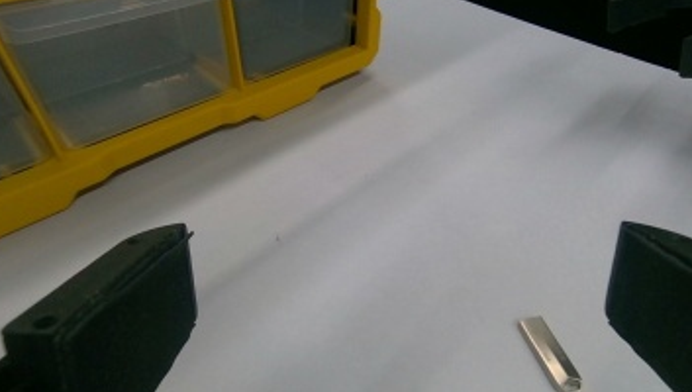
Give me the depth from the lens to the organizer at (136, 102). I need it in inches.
The depth is 10.3 in.

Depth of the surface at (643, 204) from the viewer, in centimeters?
Roughly 27.4 cm.

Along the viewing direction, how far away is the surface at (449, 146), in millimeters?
313 mm from the camera.

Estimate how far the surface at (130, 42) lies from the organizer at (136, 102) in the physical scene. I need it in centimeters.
Roughly 3.6 cm.

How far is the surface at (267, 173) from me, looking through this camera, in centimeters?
The depth is 28.0 cm.

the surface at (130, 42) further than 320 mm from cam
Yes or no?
no

